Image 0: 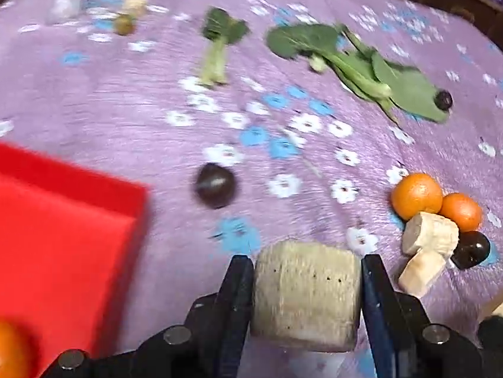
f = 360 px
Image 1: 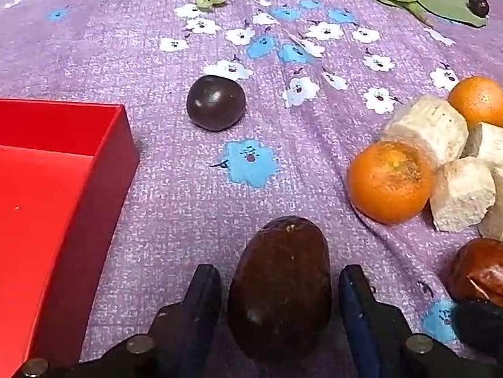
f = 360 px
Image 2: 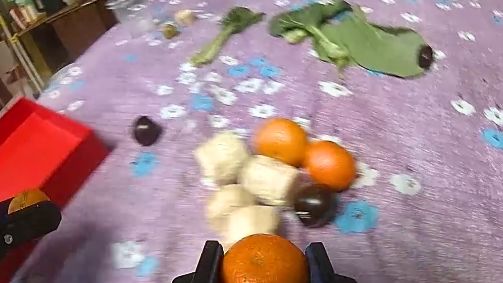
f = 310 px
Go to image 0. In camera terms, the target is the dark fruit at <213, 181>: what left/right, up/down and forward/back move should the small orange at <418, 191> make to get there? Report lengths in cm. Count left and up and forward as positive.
12.9, 0.8, -2.3
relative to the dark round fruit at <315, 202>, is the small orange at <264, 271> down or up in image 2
down
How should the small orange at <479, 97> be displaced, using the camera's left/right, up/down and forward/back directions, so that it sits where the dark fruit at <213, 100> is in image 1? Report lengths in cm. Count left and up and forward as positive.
13.0, -0.5, 0.4
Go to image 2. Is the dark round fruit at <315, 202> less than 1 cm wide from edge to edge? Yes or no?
No
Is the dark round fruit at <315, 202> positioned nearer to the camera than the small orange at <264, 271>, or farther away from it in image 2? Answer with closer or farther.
farther
